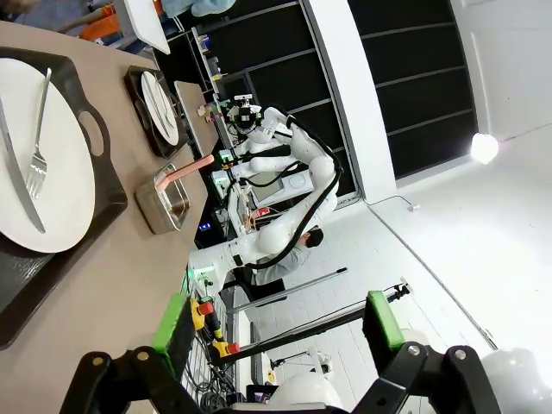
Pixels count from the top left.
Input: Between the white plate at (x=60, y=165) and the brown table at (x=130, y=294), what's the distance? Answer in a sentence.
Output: From the white plate at (x=60, y=165) to the brown table at (x=130, y=294) it is 23 centimeters.
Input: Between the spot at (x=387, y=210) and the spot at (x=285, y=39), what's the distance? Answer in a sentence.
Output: From the spot at (x=387, y=210) to the spot at (x=285, y=39) it is 325 centimeters.
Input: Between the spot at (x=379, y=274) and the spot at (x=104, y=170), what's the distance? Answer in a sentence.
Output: From the spot at (x=379, y=274) to the spot at (x=104, y=170) it is 360 centimeters.
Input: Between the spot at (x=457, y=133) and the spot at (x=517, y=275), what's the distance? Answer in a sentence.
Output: From the spot at (x=457, y=133) to the spot at (x=517, y=275) it is 361 centimeters.
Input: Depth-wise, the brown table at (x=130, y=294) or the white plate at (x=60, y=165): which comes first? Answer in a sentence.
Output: Out of the brown table at (x=130, y=294) and the white plate at (x=60, y=165), closest to the camera is the white plate.
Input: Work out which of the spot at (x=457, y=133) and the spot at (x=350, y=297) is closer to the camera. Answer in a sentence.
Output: The nearer to the camera, of the spot at (x=457, y=133) and the spot at (x=350, y=297), is the spot at (x=350, y=297).
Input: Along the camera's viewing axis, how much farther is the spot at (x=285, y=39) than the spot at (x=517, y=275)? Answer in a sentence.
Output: The camera's distance to the spot at (x=285, y=39) is greater than its distance to the spot at (x=517, y=275) by 196 centimeters.
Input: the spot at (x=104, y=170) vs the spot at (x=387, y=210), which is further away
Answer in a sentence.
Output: Measured from the camera, the farther of the spot at (x=104, y=170) and the spot at (x=387, y=210) is the spot at (x=387, y=210).
